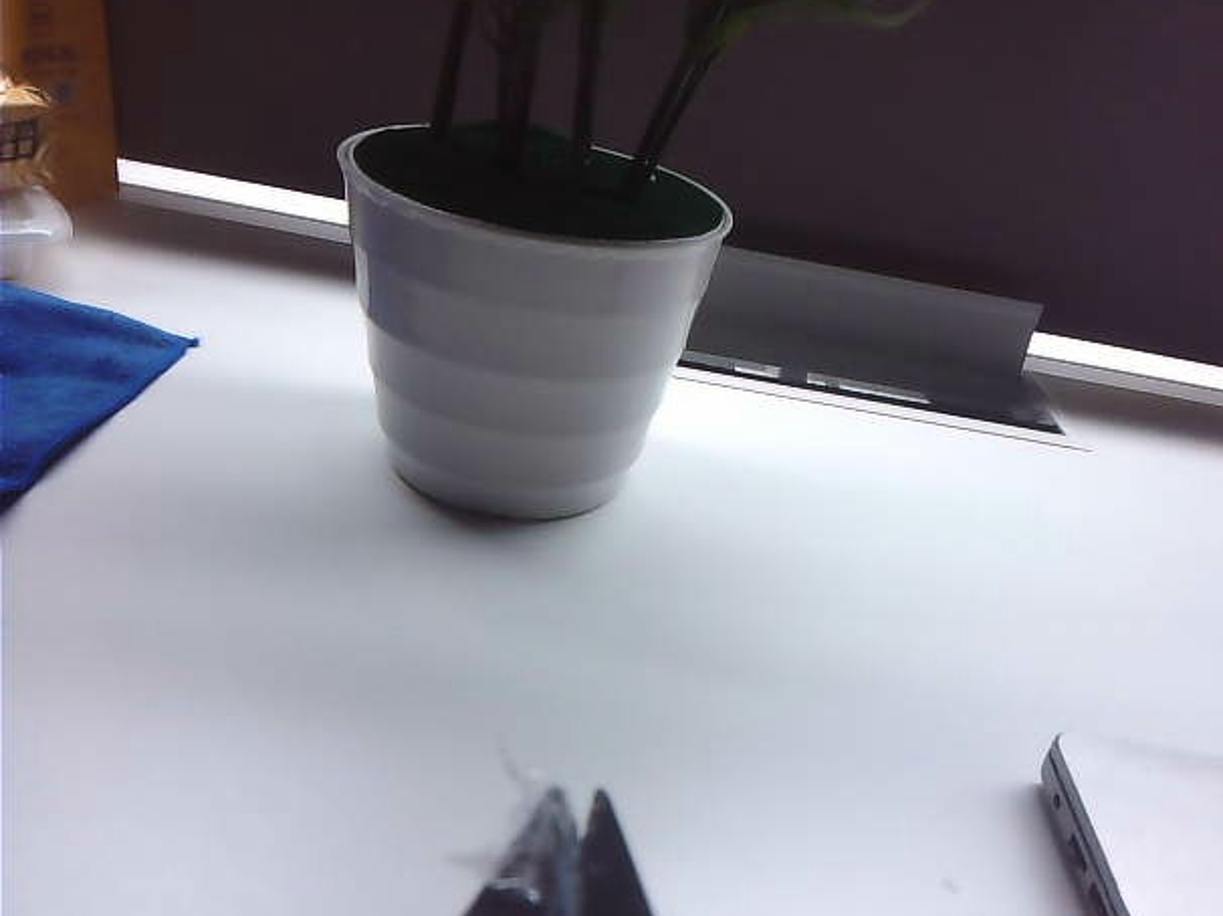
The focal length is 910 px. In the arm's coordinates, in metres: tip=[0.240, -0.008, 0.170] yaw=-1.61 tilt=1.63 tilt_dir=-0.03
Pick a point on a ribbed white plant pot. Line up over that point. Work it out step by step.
Ribbed white plant pot: pixel (527, 337)
Spot straight below the gripper: below the image
Error right in the image ≈ -0.039 m
Error up in the image ≈ 0.254 m
Image right, in the arm's axes = (cos(yaw), sin(yaw)) = (cos(-1.61), sin(-1.61)) = (-0.039, -0.999)
Image up, in the arm's axes = (-sin(yaw), cos(yaw)) = (0.999, -0.039)
Move = error right × image right + error up × image up = -0.039 × (-0.039, -0.999) + 0.254 × (0.999, -0.039) = (0.255, 0.029) m
Goal = tip + move = (0.240, -0.008) + (0.255, 0.029) = (0.495, 0.021) m
Distance to move = √(0.255² + 0.029²) = 0.257 m
Lined up before moving (within 0.02 m)? 0.257 ≥ 0.02, so no
